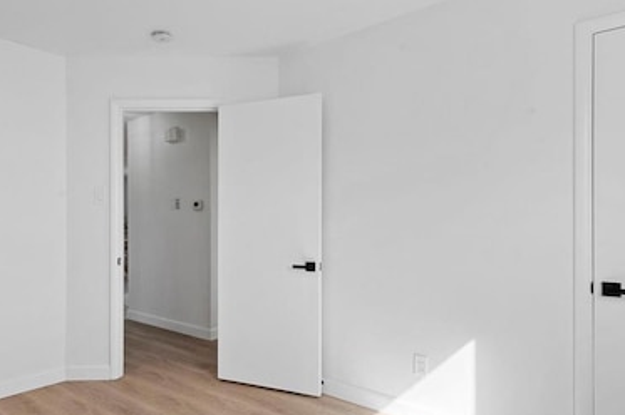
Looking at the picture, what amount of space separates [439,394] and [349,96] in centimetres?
197

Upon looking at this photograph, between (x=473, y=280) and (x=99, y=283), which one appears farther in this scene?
(x=99, y=283)

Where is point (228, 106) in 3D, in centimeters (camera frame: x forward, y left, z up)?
(357, 65, 77)

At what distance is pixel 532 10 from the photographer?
271 cm

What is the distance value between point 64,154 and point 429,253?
8.86 ft

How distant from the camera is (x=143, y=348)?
422 centimetres

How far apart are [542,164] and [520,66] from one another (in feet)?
1.76

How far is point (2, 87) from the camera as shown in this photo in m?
3.03

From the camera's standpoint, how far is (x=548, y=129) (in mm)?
2652

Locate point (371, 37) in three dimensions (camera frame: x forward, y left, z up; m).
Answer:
(3.27, -0.35, 1.11)

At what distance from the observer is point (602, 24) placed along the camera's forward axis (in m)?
2.53

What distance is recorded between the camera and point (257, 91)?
146 inches

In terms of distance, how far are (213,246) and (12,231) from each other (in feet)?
6.47

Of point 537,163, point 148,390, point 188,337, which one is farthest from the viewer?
point 188,337

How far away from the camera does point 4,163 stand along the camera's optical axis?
3024 millimetres

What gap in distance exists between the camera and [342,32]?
3.36 metres

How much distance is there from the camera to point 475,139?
286 cm

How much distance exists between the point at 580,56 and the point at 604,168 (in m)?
0.55

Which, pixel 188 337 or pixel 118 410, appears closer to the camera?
pixel 118 410

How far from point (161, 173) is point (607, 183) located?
158 inches

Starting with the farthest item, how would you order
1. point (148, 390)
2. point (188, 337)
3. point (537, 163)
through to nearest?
point (188, 337), point (148, 390), point (537, 163)

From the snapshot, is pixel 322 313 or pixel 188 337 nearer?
pixel 322 313

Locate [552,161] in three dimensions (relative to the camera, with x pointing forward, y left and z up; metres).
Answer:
(2.64, -1.17, 0.23)
